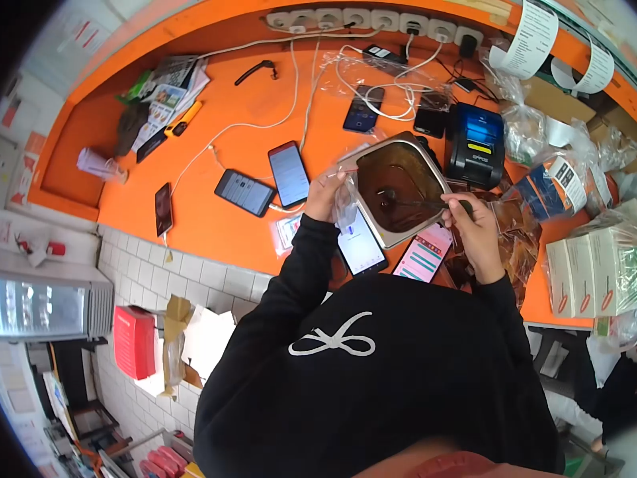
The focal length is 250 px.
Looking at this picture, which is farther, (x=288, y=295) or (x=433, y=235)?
(x=433, y=235)

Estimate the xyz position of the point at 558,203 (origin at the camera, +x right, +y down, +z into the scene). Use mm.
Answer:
(479, -82, 309)

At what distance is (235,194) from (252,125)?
202 mm

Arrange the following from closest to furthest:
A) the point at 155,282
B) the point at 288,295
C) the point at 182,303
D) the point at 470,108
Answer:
1. the point at 288,295
2. the point at 470,108
3. the point at 182,303
4. the point at 155,282

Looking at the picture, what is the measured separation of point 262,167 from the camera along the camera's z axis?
552 millimetres

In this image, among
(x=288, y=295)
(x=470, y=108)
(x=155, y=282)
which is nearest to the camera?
(x=288, y=295)

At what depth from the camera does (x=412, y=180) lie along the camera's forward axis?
0.468 m

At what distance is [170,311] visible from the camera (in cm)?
85.6

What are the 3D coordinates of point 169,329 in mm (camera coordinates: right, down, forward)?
(-618, 350, 810)

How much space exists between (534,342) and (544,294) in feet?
3.105

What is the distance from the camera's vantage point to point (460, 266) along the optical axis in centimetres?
42.4

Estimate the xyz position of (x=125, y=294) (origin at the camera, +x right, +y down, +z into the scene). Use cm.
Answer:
(-162.3, 42.2, 151.7)

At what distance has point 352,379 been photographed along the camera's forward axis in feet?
0.625

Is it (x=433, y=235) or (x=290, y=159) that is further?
(x=290, y=159)

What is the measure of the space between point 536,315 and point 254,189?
2.353 ft

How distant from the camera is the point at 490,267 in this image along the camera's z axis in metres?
0.277

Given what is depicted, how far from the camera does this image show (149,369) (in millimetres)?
695

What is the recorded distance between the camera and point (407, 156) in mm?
420

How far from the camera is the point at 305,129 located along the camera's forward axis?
56.1 cm

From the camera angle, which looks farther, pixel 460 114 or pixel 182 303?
pixel 182 303

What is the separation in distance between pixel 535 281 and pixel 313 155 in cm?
58.8

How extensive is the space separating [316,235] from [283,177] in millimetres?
209

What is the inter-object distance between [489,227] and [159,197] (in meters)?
0.794
